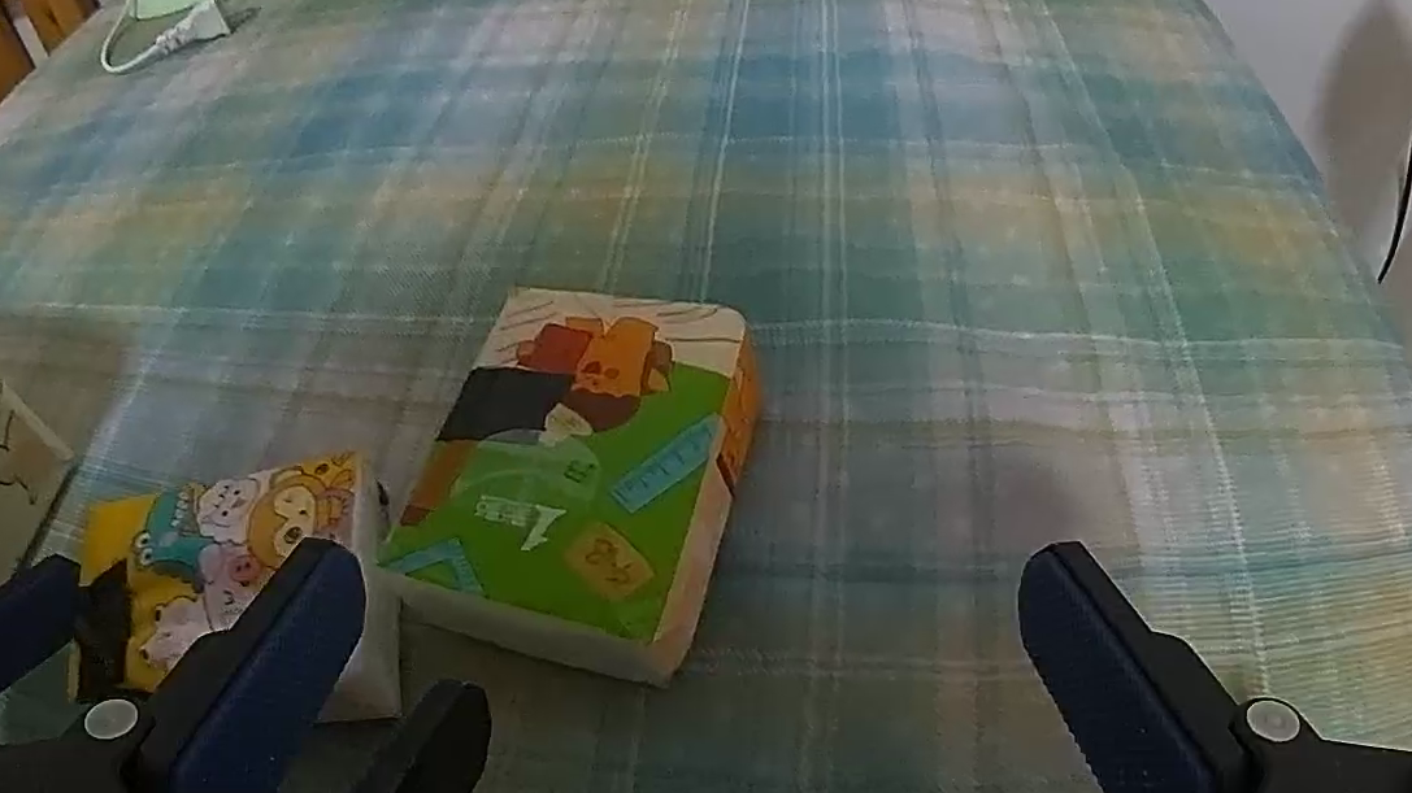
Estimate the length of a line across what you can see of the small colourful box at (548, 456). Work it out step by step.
Real span ≈ 5.6 cm
Edge pixels: (441, 425), (728, 510)
Span in the image = sqrt((728 - 441)^2 + (510 - 425)^2) = 299 px
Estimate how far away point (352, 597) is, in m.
0.10
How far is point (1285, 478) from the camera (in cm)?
14.2
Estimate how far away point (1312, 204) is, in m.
0.20
